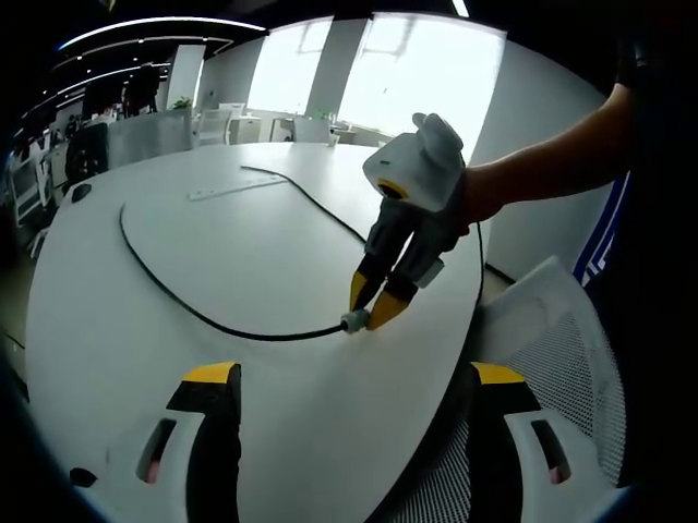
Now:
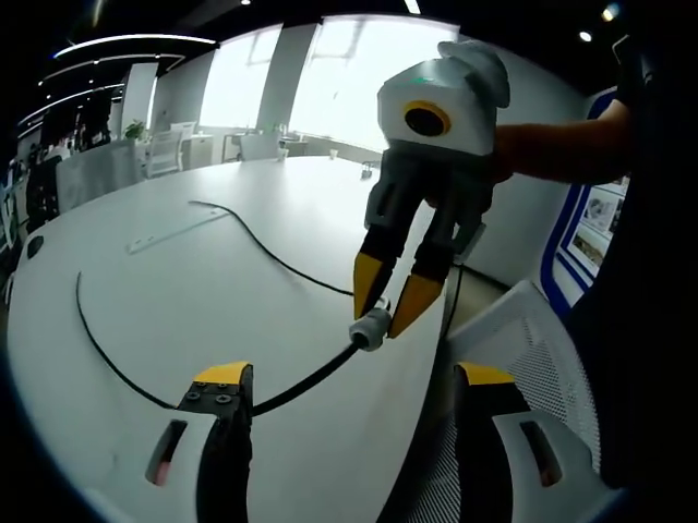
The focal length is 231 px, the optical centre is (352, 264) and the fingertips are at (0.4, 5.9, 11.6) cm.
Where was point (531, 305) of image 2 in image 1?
[561, 282]
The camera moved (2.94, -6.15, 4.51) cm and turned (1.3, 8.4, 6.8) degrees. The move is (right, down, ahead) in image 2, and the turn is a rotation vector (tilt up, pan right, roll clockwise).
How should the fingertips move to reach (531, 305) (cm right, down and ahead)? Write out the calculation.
Match in image 1: (561, 282)
Lens distortion: too large to triangulate
Depth by eye: about 23.9 cm
Right of the camera: about 24.2 cm
Down from the camera: about 5.6 cm
From the fingertips = (right, down, depth) - fingertips = (24.2, 5.6, 23.9) - (0.4, 5.9, 11.6) = (23.8, -0.3, 12.3) cm
Is that point where the fingertips would close? no
